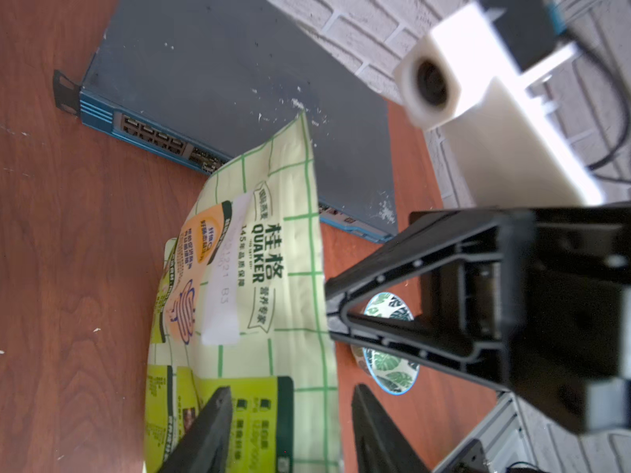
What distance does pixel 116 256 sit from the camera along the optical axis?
23.1 centimetres

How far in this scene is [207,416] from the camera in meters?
0.07

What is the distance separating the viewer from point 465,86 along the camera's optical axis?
104 mm

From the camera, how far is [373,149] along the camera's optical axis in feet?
1.58

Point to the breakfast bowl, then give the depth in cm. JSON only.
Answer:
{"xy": [392, 368], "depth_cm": 38.1}

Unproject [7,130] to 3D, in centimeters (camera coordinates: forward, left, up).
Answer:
(20.5, 26.0, 8.4)

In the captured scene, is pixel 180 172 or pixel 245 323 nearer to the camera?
pixel 245 323

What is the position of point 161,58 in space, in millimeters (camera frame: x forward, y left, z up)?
(268, 161, 173)

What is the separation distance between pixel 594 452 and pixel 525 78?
77.5 centimetres

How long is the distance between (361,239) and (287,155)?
35.4 cm

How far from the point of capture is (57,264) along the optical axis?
0.666 feet

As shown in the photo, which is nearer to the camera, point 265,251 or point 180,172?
point 265,251

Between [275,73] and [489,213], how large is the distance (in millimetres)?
359

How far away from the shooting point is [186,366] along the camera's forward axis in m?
0.14

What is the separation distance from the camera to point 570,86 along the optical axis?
549mm

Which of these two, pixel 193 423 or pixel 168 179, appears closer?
pixel 193 423

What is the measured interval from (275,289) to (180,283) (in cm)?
7.8

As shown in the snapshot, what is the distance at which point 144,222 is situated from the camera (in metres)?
0.25
